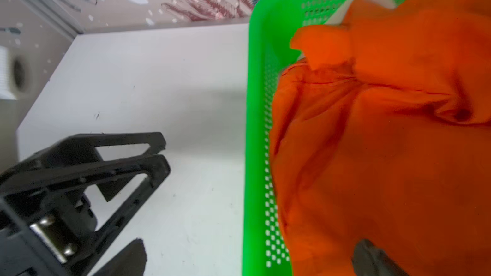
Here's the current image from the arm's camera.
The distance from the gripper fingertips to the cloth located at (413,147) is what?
6.1 in, roughly.
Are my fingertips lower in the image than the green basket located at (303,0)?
Yes.
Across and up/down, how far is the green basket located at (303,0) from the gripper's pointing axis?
Move the gripper 2.9 in right and 4.0 in up.
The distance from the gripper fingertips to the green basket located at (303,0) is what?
11.3 in, roughly.
